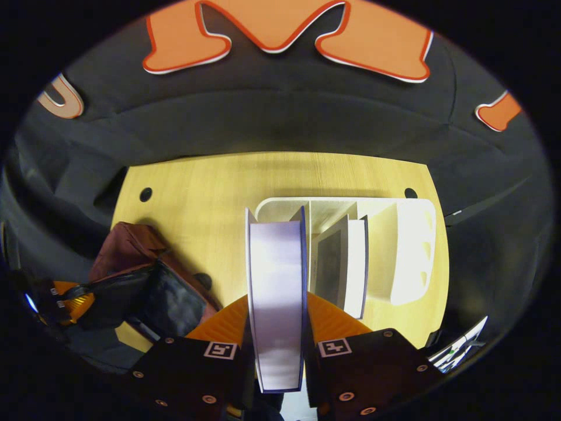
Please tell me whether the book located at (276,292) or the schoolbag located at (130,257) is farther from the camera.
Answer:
schoolbag
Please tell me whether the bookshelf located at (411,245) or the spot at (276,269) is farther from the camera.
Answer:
bookshelf located at (411,245)
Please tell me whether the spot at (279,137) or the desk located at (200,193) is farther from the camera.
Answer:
desk located at (200,193)
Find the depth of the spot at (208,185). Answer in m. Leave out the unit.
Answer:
0.507
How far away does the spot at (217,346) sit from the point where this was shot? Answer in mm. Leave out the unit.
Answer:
62
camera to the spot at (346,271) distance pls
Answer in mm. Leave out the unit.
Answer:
218
